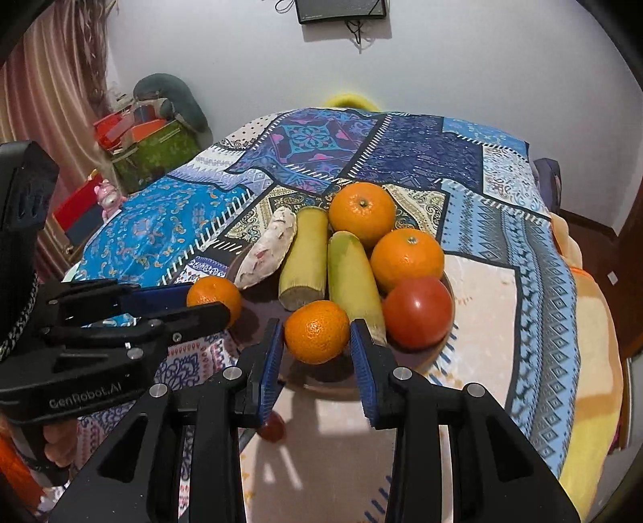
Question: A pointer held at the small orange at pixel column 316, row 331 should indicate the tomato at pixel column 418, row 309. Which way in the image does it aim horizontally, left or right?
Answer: right

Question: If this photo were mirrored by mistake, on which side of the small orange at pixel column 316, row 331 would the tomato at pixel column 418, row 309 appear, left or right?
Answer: left

